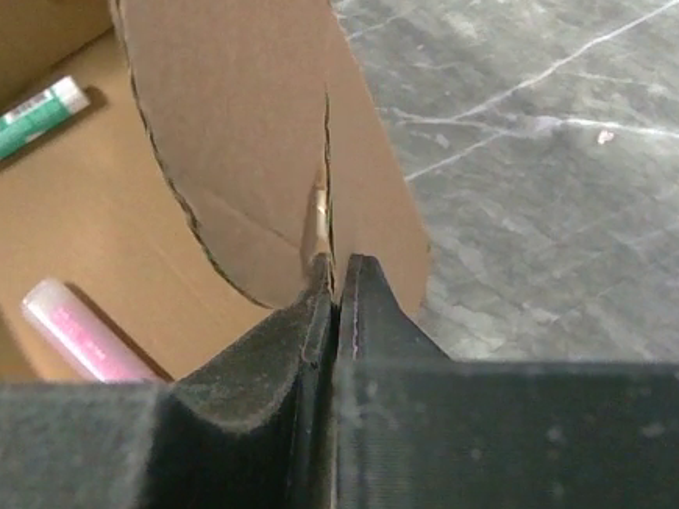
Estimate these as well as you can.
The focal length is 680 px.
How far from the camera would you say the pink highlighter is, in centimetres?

33.0

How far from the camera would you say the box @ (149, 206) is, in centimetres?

36.4

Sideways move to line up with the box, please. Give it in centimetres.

left: 11.6

